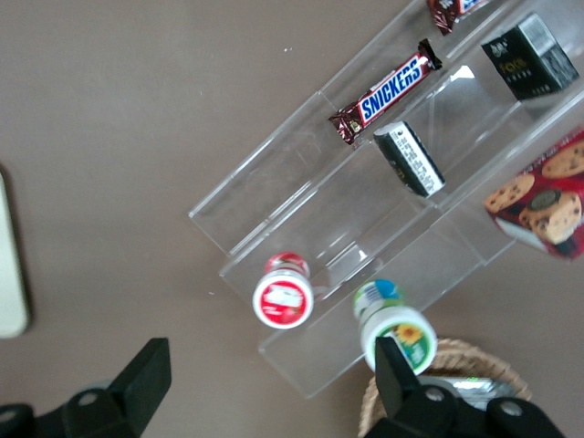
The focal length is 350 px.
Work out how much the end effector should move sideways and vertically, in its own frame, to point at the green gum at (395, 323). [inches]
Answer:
3.3 in right, 1.5 in down
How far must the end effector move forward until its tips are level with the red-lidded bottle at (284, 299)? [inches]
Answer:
6.6 in
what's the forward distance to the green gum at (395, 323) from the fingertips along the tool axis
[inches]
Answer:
4.2 in
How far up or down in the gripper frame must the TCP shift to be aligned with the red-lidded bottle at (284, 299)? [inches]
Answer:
1.7 in down
